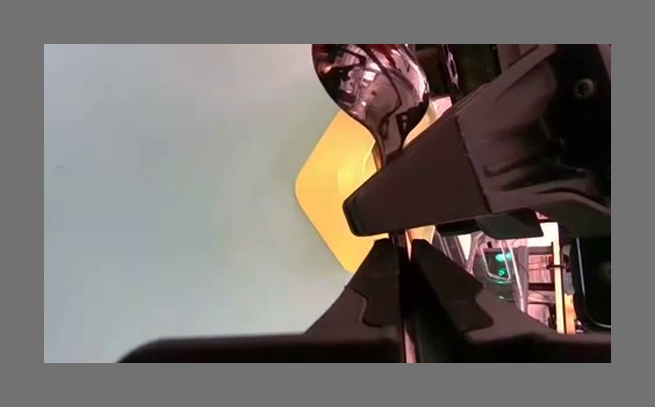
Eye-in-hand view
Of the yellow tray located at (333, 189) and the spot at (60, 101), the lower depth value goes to the spot at (60, 101).
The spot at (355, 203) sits 4.0 inches from the camera.
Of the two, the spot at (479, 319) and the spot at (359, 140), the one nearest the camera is the spot at (479, 319).
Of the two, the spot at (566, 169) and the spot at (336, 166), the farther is the spot at (336, 166).
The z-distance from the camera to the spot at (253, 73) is 10.4 inches.
